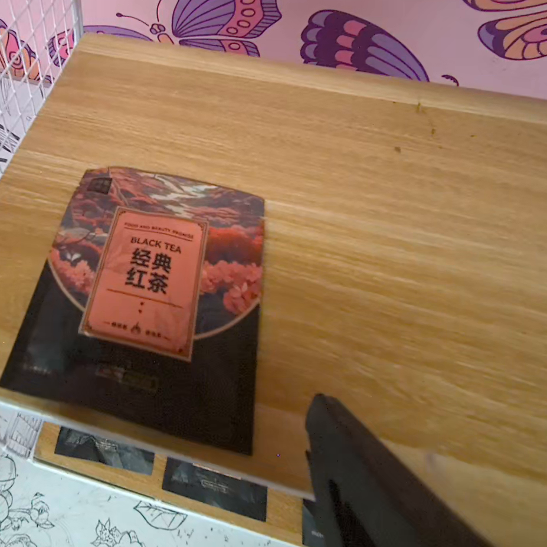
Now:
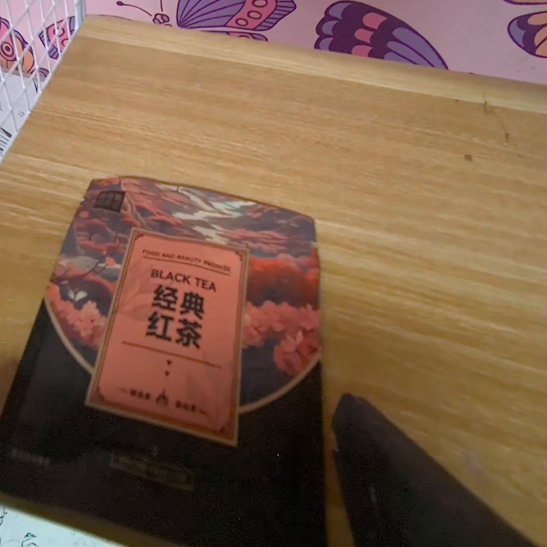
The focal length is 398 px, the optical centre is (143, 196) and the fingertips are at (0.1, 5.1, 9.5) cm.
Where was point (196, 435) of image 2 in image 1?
[160, 354]
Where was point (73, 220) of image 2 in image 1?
[70, 201]
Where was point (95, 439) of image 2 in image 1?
[85, 357]
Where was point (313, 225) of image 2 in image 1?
[263, 203]
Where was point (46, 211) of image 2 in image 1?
[49, 194]
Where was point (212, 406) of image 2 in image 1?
[173, 334]
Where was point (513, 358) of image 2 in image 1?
[411, 302]
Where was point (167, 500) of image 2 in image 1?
[137, 397]
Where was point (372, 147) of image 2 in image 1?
[318, 141]
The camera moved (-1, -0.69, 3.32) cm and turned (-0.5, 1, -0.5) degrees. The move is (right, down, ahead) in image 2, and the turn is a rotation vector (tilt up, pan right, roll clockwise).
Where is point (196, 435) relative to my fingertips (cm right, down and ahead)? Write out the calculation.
In image 1: (160, 354)
Lens distortion: small
Corrected for the turn = (160, 354) rotated by (0.5, -1, 0.5) degrees = (152, 350)
Shift in y = 350 - 435 = -85 px
Pixels from centre = 350 - 196 = 154 px
Depth = (focal length * move down - pixels from centre * move ahead) / shift = (398 * (-0.69) - 154 * 3.32) / (-85) = (-274.62 - 511.28) / (-85) = -785.9 / (-85) = 9.2 cm
Right of the camera: about 1.2 cm
Down from the camera: about 5.2 cm
Offset = (right, down, depth) - fingertips = (1.2, 5.2, 9.2) - (0.1, 5.1, 9.5) = (1.1, 0.1, -0.3) cm
Between the fingers? yes
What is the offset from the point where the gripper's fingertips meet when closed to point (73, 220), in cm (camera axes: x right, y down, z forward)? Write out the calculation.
In image 1: (70, 201)
Lens distortion: small
Corrected for the turn = (70, 201) rotated by (0.5, -1, 0.5) degrees = (63, 197)
Shift in y = 197 - 220 = -23 px
Pixels from centre = 197 - 196 = 1 px
Depth = (focal length * move down - pixels from centre * move ahead) / shift = (398 * (-0.69) - 1 * 3.32) / (-23) = (-274.62 - 3.32) / (-23) = -277.94 / (-23) = 12.1 cm
Right of the camera = (x - centre x) * depth / focal length = (73 - 143) * 12.1 / 398 = -2.1 cm
Down from the camera = (y - centre y) * depth / focal length = (220 - 196) * 12.1 / 398 = 0.7 cm
Offset = (right, down, depth) - fingertips = (-2.1, 0.7, 12.1) - (0.1, 5.1, 9.5) = (-2.2, -4.4, 2.6) cm
Between the fingers? no
